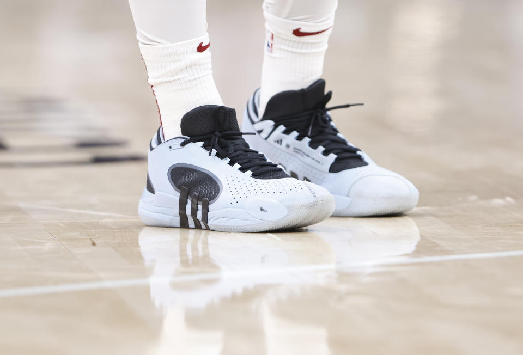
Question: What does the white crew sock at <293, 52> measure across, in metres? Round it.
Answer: ~0.11 m.

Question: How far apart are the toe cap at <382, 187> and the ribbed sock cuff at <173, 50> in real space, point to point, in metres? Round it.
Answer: ~0.39 m.

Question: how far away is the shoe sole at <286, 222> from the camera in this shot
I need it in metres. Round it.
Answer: ~1.60 m.

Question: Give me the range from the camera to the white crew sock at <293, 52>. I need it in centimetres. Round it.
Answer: ~184 cm.

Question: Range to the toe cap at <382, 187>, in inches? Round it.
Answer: ~69 in.

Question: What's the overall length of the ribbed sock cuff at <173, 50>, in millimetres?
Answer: ~102 mm.

